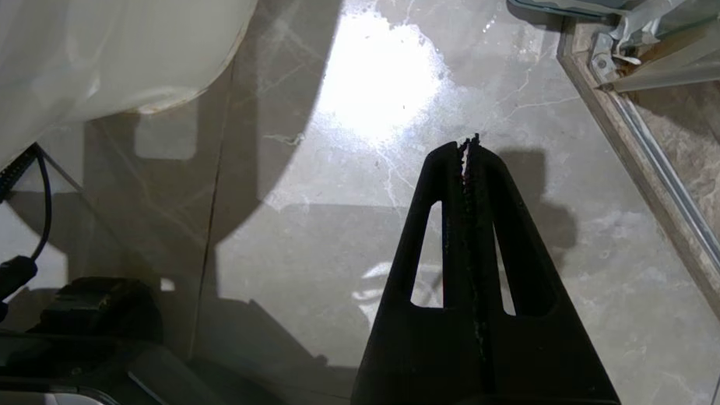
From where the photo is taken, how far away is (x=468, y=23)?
51.1cm

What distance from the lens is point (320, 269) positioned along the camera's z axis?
1.891ft

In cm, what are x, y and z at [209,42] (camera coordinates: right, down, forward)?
(-14.3, -15.5, 49.7)

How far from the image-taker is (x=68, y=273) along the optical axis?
2.040ft

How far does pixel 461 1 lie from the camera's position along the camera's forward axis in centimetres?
50.8

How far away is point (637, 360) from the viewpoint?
53.7cm

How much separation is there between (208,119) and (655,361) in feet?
1.848

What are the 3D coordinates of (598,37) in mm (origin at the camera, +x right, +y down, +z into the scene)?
(226, -156, 449)

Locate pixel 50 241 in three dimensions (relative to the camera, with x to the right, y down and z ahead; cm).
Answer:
(-35.4, 4.4, 61.8)

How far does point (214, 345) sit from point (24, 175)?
0.287 m

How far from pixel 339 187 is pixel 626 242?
0.318m

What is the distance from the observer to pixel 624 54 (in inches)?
16.93

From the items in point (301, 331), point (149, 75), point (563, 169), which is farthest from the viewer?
point (301, 331)

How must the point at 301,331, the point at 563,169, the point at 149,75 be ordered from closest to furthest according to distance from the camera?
1. the point at 149,75
2. the point at 563,169
3. the point at 301,331

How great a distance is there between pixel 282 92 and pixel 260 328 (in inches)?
10.61

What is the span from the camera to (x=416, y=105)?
531 mm

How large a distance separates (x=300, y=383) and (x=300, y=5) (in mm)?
423

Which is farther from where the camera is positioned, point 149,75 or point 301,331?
point 301,331

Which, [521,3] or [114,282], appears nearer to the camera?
[521,3]

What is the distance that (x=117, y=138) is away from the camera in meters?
0.588

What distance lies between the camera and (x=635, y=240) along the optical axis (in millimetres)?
519

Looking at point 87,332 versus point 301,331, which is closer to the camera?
point 87,332

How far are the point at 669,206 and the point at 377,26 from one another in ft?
1.150
